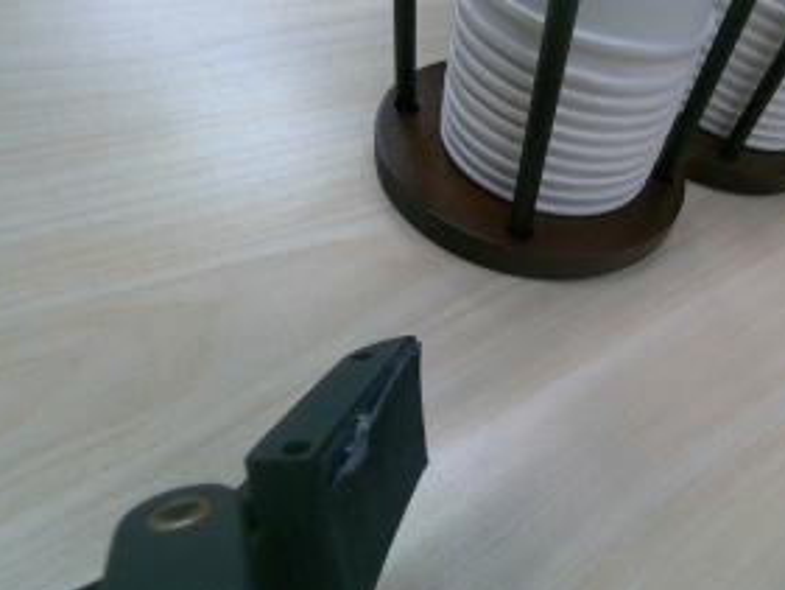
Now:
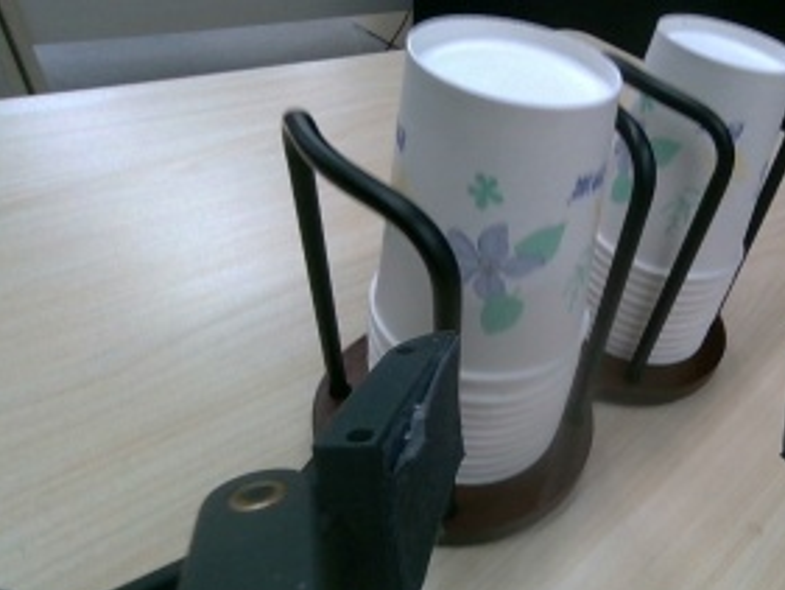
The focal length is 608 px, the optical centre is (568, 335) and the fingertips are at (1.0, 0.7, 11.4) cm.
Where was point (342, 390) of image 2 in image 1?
[410, 106]
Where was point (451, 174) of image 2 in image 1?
out of view
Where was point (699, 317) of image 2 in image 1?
out of view
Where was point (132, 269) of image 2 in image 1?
out of view
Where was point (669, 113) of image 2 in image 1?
out of view
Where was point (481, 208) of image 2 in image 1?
out of view
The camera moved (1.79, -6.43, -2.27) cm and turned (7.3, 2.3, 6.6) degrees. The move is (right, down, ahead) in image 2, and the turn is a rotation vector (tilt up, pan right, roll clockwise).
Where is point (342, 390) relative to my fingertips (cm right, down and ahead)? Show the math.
In image 1: (410, 106)
Lens distortion: small
With the camera's turn undone = (410, 106) rotated by (-7.3, -2.3, -6.6) degrees = (370, 209)
Parallax in y = 209 - 390 = -181 px
Pixels from centre = 209 - 335 = -126 px
Depth = (focal length · move down - pixels from centre · move ahead) / parallax = (608 · (-6.43) - (-126) · (-2.27)) / (-181) = (-3909.44 - 286.02) / (-181) = -4195.46 / (-181) = 23.2 cm
Right of the camera = (x - centre x) · depth / focal length = (342 - 568) · 23.2 / 608 = -8.6 cm
Down from the camera = (y - centre y) · depth / focal length = (390 - 335) · 23.2 / 608 = 2.1 cm
Offset = (right, down, depth) - fingertips = (-8.6, 2.1, 23.2) - (1.0, 0.7, 11.4) = (-9.6, 1.4, 11.8) cm
Between the fingers? no
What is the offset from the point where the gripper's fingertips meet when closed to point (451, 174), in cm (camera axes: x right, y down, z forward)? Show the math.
In image 1: out of view, so can't triangulate
Depth ≈ 14.1 cm
Right of the camera = (x - centre x) · depth / focal length = (451 - 568) · 14.1 / 608 = -2.7 cm
Down from the camera = (y - centre y) · depth / focal length = (174 - 335) · 14.1 / 608 = -3.7 cm
Offset = (right, down, depth) - fingertips = (-2.7, -3.7, 14.1) - (1.0, 0.7, 11.4) = (-3.7, -4.4, 2.7) cm
Between the fingers? no
